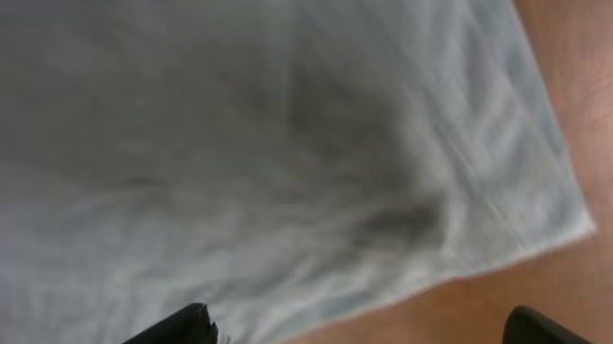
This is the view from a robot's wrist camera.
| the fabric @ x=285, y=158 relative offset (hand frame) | Left 0.9 inches, up 1.3 inches, forward 1.3 inches |
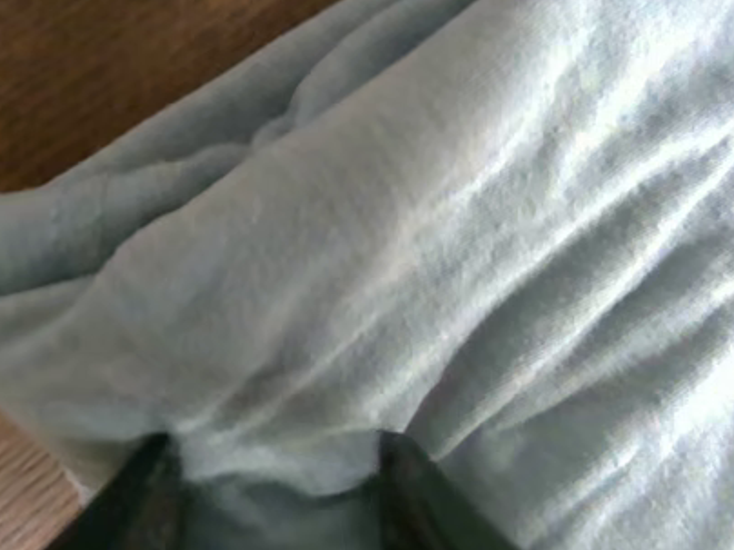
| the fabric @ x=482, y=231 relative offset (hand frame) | Right 1.3 inches, up 1.4 inches, forward 0.6 inches |
